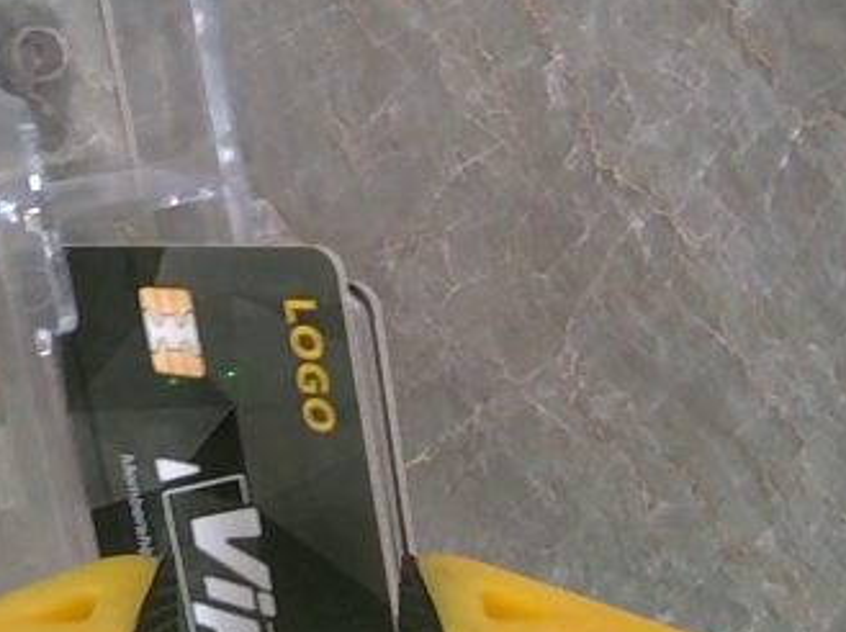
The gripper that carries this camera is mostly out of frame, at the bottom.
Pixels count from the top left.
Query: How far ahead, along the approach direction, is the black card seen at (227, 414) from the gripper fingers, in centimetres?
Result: approximately 2.7 centimetres
